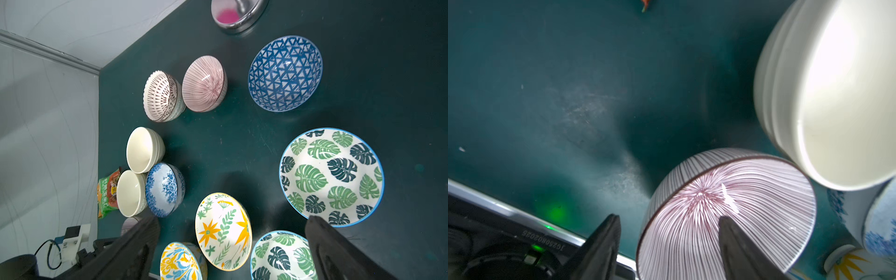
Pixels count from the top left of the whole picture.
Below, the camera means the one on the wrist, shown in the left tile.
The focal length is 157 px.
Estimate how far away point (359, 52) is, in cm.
25.9
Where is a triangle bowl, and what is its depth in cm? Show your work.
Position in the image: (284, 72)
Endpoints: (257, 54), (313, 93)
Size in the image = √((313 - 257)² + (93 - 54)²) = 68 px
True size ≈ 11.7 cm
Depth = focal length · true size / size in the image = 157 · 11.7 / 68 = 27.0 cm
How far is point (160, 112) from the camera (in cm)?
41.8
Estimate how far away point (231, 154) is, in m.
0.351
